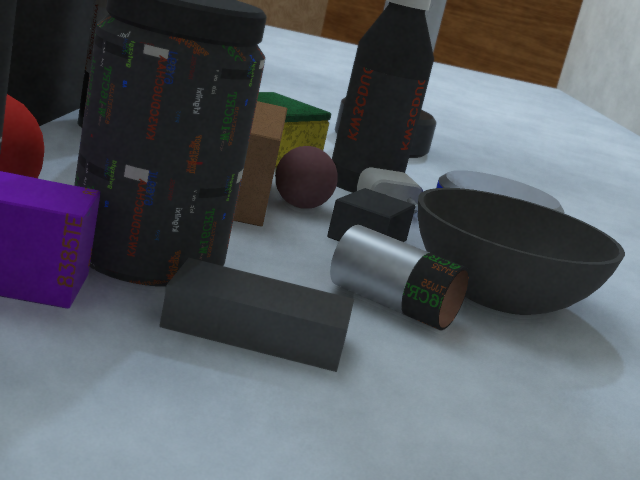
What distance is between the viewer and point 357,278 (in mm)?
445

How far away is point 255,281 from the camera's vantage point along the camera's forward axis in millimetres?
395

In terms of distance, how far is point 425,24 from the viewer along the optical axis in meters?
0.63

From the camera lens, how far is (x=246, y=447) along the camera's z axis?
0.31 metres

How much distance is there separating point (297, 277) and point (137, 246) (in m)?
0.10

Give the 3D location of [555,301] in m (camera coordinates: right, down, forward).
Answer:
(0.120, 0.031, 0.462)

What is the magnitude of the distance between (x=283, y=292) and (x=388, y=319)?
0.233ft

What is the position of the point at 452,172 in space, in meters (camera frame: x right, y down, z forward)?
(0.090, -0.046, 0.617)

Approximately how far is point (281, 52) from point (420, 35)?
0.68m

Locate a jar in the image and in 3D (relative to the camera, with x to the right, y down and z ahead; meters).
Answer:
(168, 131), at (-0.064, -0.046, 0.385)

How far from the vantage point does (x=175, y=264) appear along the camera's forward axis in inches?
16.09

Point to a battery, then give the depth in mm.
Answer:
[399,276], 434 mm

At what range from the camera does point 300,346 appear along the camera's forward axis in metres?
0.37

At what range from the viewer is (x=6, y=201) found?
0.36 metres

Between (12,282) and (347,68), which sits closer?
(12,282)

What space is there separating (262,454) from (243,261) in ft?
0.58

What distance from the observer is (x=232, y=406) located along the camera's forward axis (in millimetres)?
329

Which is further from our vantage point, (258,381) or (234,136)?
(234,136)
